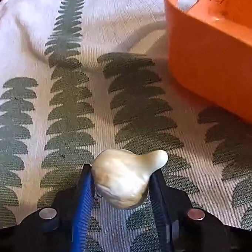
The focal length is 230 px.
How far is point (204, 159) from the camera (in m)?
0.134
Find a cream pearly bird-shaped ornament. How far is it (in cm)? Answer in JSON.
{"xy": [124, 185], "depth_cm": 10.8}
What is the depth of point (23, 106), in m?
0.217
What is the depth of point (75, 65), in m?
0.215
